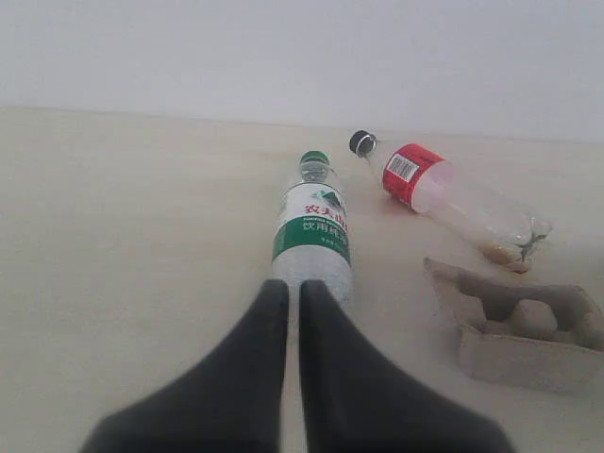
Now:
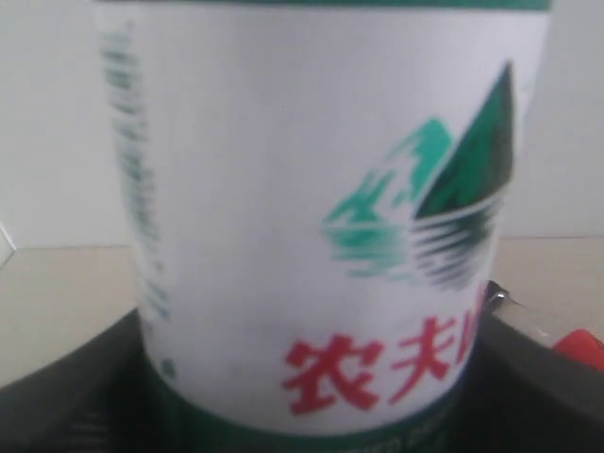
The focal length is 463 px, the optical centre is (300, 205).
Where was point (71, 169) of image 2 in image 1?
[40, 33]
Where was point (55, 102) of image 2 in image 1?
out of view
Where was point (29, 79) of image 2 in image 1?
out of view
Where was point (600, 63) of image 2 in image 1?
out of view
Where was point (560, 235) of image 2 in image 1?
[432, 132]
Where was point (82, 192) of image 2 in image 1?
[46, 58]
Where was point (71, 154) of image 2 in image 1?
[43, 17]
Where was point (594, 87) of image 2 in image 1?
out of view
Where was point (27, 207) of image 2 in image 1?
out of view
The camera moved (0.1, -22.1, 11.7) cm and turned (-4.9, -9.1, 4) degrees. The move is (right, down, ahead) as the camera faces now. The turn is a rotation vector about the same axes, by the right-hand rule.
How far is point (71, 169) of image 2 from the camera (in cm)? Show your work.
Same point in image 1: (40, 33)
Lens distortion: small
Corrected for the turn = (40, 33) rotated by (4.9, 9.1, -4) degrees = (111, 17)
Disparity in y = 17 - 169 = -152 px
Pixels from centre = 17 - 205 = -188 px
Depth = (focal length * move down - pixels from centre * move ahead) / disparity = (463 * (-22.1) - (-188) * 11.7) / (-152) = (-10232.3 - (-2199.6)) / (-152) = -8032.7 / (-152) = 52.8 cm
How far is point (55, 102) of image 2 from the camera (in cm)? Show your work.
Same point in image 1: out of view, so can't triangulate
Depth ~ 47.5 cm
